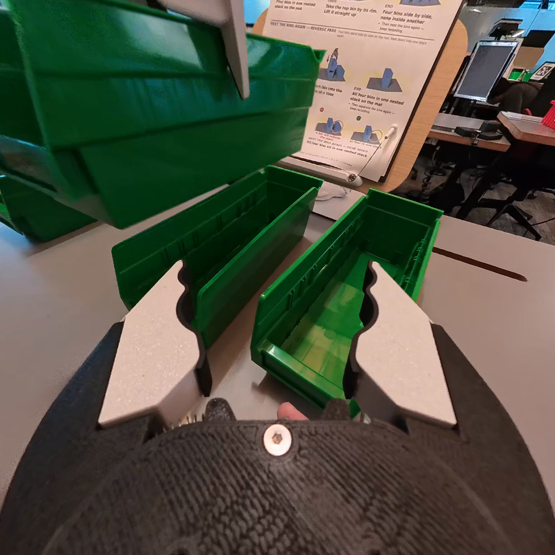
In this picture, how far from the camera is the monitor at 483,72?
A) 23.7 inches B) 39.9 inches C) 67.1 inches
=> C
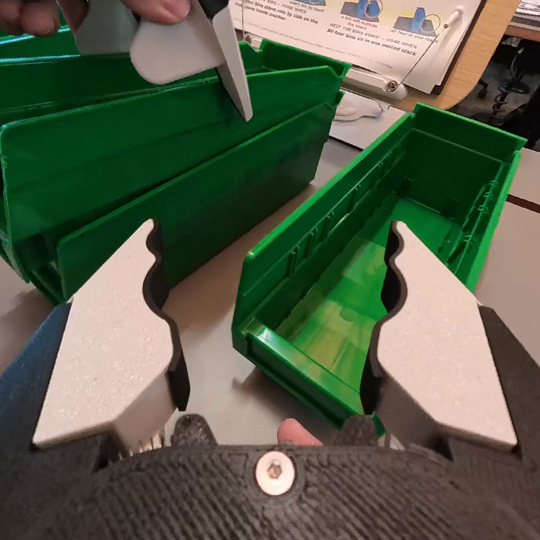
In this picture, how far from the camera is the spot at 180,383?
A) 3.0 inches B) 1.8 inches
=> A
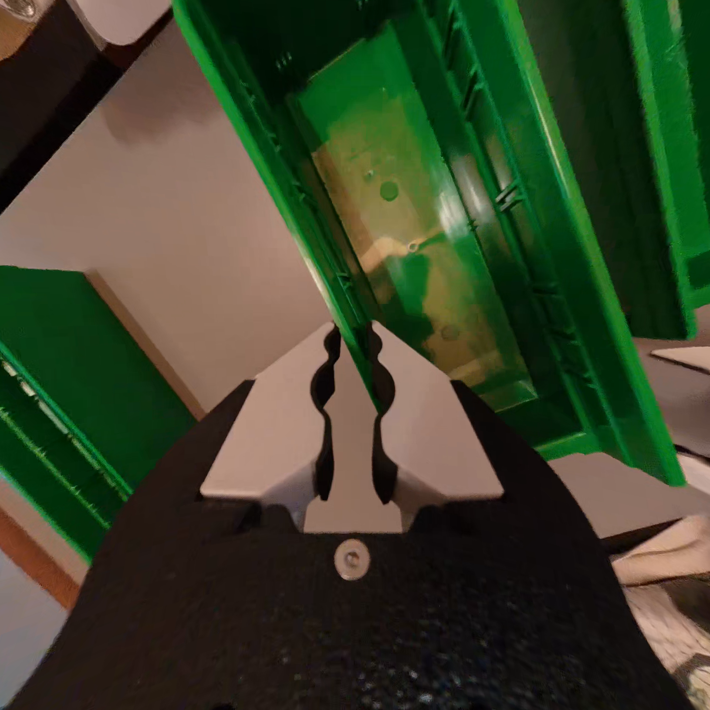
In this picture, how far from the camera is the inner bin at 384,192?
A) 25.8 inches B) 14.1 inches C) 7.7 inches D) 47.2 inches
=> C
